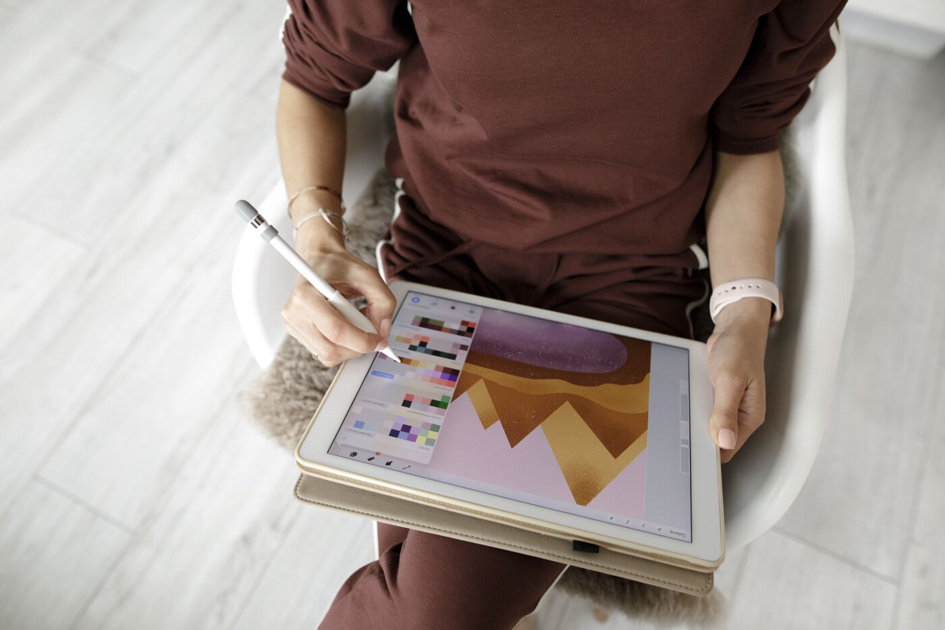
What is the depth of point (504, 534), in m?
0.537
